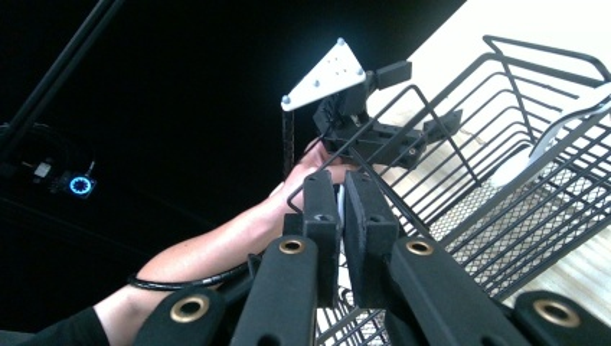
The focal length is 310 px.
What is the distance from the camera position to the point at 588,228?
0.635 ft

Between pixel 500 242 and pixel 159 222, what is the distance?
1254 millimetres

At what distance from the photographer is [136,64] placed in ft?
2.994

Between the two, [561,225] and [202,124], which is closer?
[561,225]

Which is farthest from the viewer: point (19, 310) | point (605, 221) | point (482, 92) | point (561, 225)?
point (19, 310)

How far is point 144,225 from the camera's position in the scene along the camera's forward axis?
1.207 metres

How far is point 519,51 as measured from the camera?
1.101 feet

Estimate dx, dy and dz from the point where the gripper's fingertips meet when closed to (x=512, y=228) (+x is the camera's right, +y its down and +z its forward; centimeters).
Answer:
(14.1, 3.4, 11.3)

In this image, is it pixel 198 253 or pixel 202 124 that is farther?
pixel 202 124

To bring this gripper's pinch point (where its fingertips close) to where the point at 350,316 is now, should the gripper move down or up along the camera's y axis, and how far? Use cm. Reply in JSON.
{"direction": "down", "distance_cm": 6.6}

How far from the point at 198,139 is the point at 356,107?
957 mm

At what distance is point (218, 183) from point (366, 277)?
125.0cm

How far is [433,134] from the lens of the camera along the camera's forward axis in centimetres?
27.7

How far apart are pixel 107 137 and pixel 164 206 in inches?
13.77

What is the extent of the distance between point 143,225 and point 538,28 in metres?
1.281

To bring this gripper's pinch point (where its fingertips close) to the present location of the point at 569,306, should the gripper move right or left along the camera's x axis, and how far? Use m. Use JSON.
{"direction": "right", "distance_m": 0.035}

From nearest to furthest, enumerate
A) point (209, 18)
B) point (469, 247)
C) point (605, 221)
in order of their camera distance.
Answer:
point (605, 221)
point (469, 247)
point (209, 18)

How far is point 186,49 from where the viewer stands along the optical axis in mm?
935

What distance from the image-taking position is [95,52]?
2.822ft

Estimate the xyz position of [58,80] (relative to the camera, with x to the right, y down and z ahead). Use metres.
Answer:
(-0.638, -0.240, 0.804)

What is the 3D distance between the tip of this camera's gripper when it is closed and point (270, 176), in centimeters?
122.0

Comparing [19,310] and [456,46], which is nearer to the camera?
[456,46]

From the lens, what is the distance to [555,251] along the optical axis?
199mm

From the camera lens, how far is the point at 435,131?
0.276 m

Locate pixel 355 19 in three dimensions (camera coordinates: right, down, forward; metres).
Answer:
(0.165, -0.507, 1.031)

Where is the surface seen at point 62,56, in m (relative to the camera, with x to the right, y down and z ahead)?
(-0.615, -0.294, 0.789)

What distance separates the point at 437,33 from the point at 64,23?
0.884 metres
